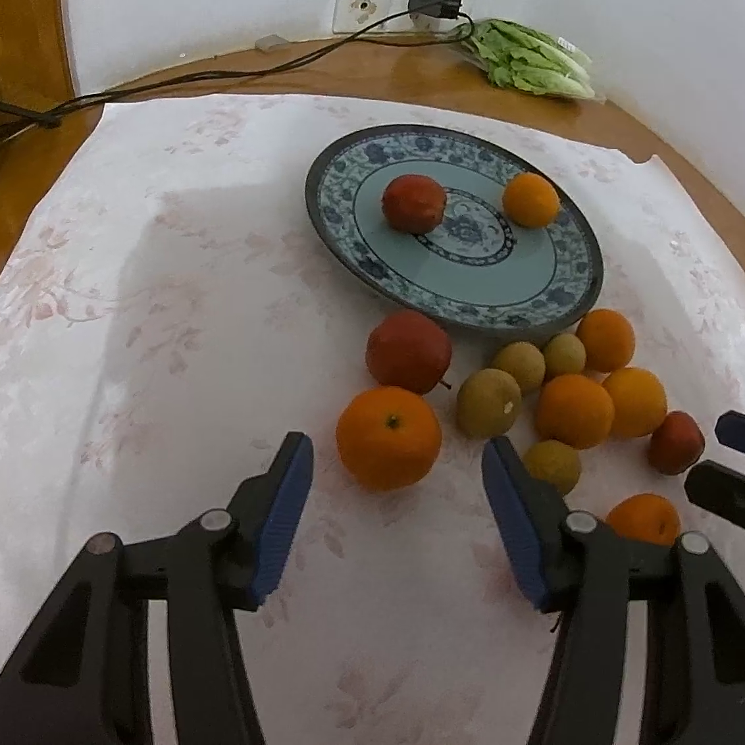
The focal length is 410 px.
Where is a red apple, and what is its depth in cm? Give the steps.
Pixel: (412, 204)
Endpoints: (381, 198), (444, 210)
Apparent size = sqrt((444 - 381)**2 + (210 - 198)**2) = 64 px
Actual size ~ 3.2 cm
Distance = focal length * actual size / apparent size = 410 * 3.2 / 64 = 20.5 cm
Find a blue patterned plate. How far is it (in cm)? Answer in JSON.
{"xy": [569, 298], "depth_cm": 20.2}
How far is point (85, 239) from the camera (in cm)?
17.0
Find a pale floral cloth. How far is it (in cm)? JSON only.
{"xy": [161, 298], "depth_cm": 16.2}
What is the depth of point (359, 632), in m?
0.11
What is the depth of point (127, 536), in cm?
10.8
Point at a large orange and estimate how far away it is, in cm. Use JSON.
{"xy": [387, 437], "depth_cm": 12.4}
